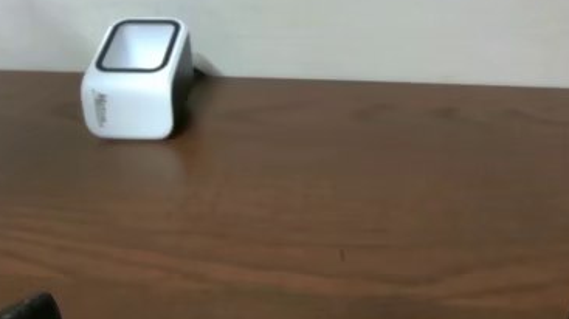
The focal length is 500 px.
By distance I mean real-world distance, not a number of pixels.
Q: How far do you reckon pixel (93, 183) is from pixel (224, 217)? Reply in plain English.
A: My estimate is 0.127 meters.
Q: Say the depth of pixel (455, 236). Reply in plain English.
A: 0.360 meters, roughly.
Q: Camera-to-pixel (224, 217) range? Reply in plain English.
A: The depth is 0.389 meters.
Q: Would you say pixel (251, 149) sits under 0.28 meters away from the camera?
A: no
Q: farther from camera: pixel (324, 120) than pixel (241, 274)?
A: yes
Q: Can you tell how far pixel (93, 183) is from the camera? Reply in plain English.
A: Depth: 0.435 meters.
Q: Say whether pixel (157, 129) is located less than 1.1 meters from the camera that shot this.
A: yes
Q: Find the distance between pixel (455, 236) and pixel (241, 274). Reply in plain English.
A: approx 0.155 meters
